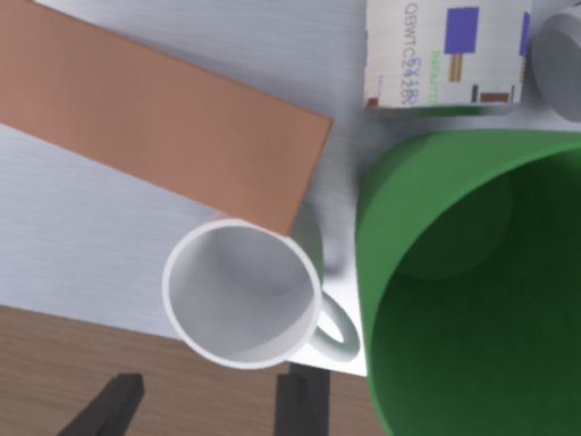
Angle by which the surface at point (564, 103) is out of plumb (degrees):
0
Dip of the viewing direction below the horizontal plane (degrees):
74
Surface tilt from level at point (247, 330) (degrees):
89
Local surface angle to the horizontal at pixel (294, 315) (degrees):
89
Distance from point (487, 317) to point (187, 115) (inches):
6.4
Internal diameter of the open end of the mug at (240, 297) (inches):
2.6
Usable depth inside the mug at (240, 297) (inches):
2.6
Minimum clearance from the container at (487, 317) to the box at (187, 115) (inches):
0.9
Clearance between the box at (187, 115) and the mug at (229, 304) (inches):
0.2
